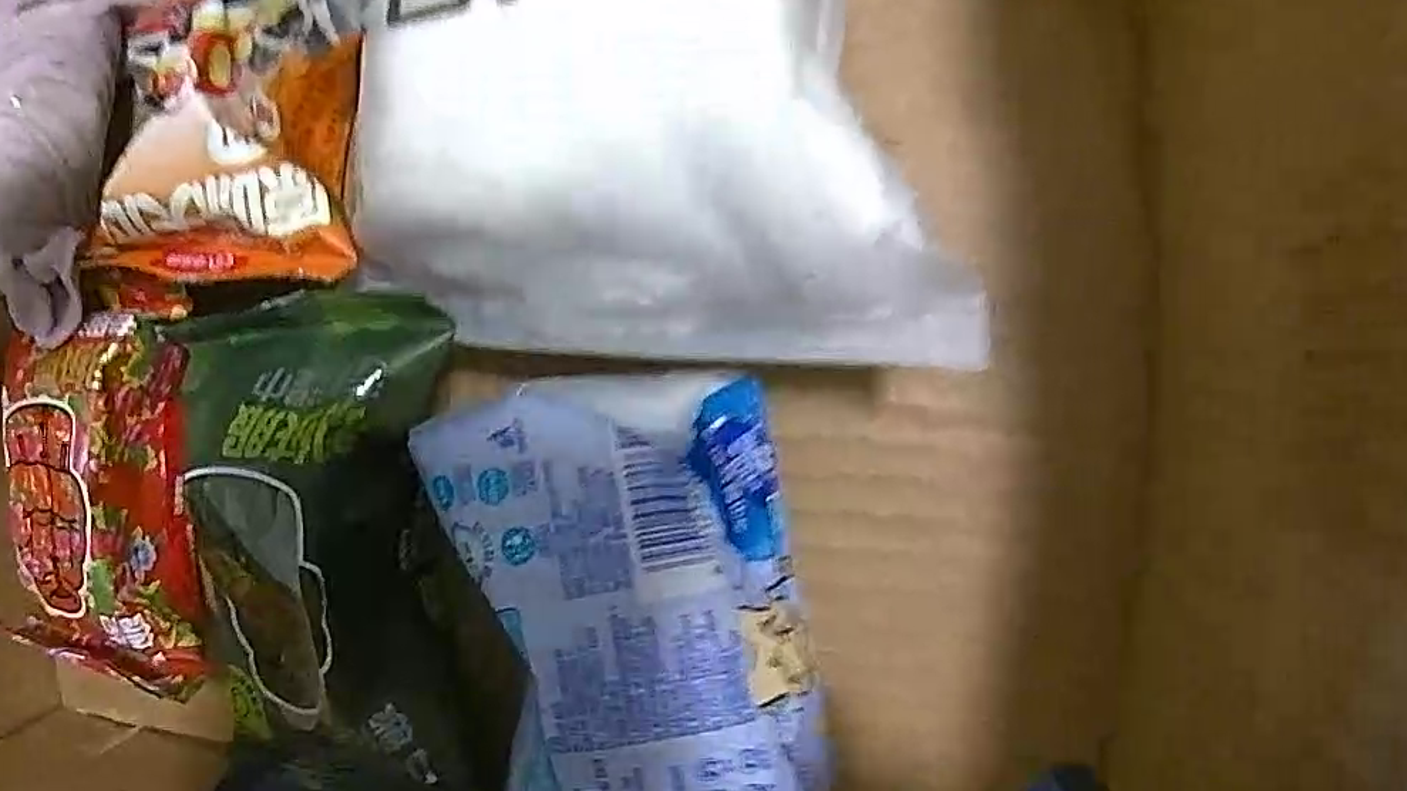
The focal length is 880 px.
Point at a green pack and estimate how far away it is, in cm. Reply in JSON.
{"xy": [303, 391], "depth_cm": 16.1}
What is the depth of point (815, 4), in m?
0.115
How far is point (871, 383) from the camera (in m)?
0.177
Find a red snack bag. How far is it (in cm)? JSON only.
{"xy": [90, 410], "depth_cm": 17.6}
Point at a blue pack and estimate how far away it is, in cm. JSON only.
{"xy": [611, 512], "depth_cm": 15.7}
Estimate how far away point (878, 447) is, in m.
0.179
